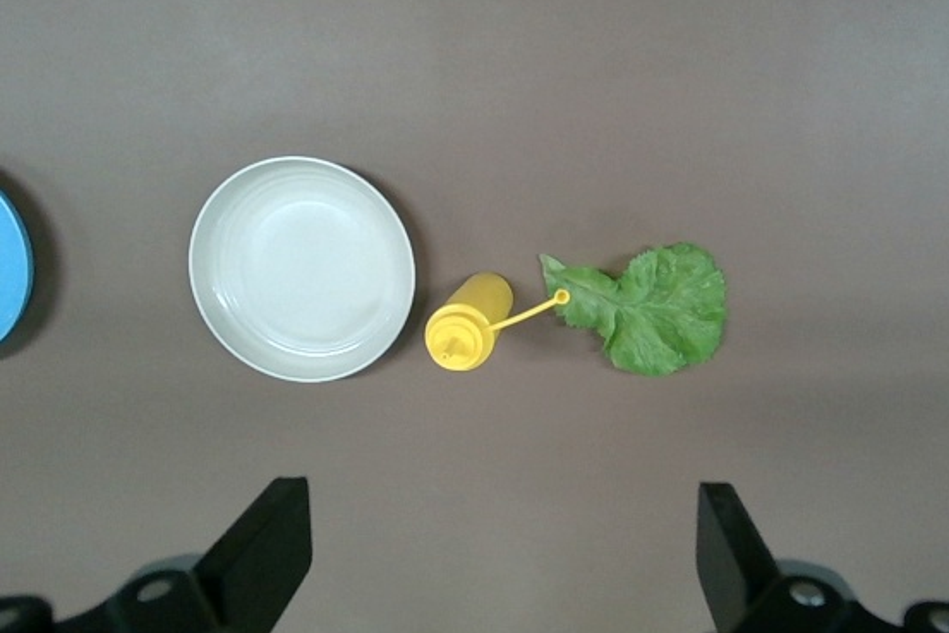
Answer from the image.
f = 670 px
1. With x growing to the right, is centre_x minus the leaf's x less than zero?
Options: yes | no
yes
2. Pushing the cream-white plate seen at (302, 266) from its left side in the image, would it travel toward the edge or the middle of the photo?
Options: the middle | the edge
the middle
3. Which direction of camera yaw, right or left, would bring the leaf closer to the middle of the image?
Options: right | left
right
